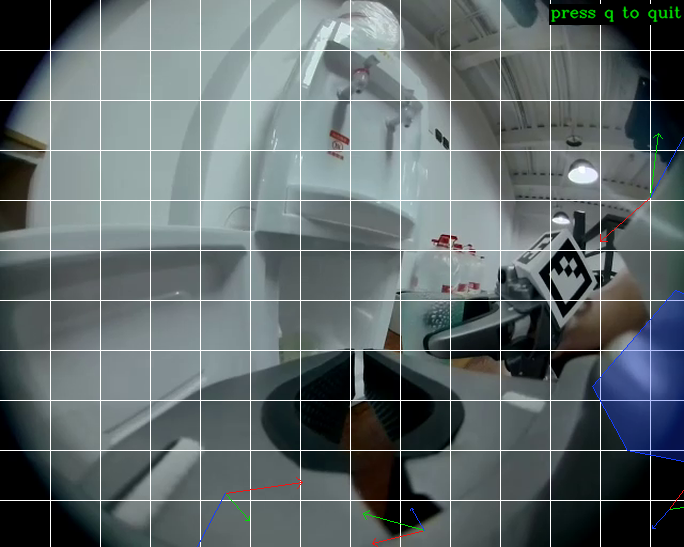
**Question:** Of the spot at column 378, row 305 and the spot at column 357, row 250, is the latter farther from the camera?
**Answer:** No.

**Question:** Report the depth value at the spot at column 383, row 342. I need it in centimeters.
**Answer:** Roughly 39.8 cm from the viewpoint.

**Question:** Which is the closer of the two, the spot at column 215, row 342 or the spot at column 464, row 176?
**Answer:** Should be the spot at column 215, row 342.

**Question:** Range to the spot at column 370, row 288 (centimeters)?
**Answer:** Maybe 39.3 cm.

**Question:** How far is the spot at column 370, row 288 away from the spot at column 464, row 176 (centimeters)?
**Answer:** I'd say 175.9 cm.

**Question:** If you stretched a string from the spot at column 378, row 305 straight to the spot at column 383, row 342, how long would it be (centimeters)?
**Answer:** roughly 11.3 cm

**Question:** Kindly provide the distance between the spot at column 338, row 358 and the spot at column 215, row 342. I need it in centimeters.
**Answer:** Roughly 17.0 cm in a straight line.

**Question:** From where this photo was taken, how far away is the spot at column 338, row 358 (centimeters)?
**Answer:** The spot at column 338, row 358 sits about 9.2 cm away.

